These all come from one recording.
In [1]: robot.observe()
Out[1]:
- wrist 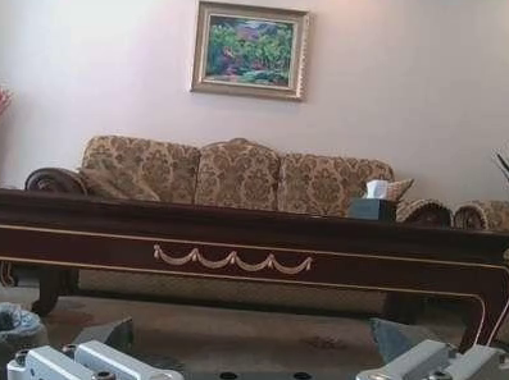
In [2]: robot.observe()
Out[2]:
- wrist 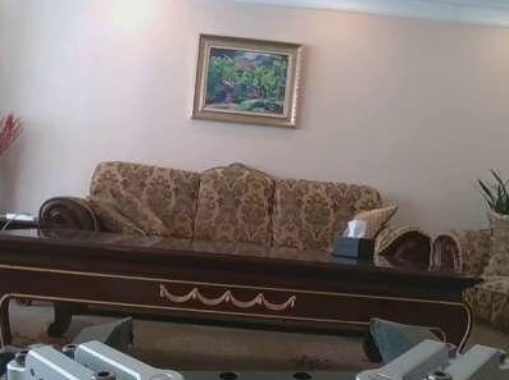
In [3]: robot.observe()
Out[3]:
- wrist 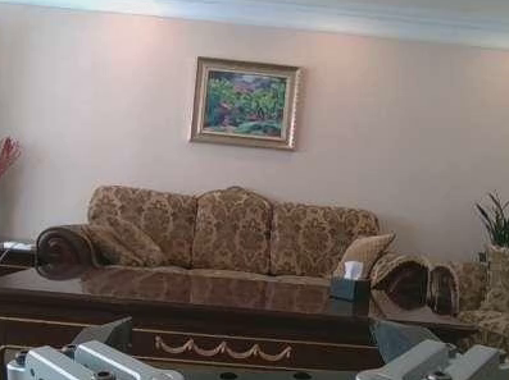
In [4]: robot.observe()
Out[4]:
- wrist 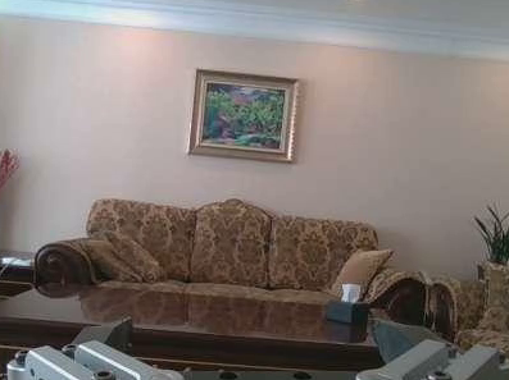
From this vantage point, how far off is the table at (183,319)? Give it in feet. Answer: The depth is 6.0 feet.
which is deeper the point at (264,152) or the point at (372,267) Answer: The point at (264,152) is the more distant one.
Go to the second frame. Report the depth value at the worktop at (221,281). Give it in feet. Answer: 5.4 feet, roughly.
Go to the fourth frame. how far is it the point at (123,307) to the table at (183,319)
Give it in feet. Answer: Close to 0.8 feet.
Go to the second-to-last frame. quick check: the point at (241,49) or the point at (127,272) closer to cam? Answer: It's the point at (127,272).
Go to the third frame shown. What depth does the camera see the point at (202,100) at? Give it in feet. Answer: Approximately 12.4 feet.
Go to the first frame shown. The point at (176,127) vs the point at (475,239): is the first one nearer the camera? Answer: no
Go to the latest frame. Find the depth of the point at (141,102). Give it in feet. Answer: Its depth is about 12.4 feet.
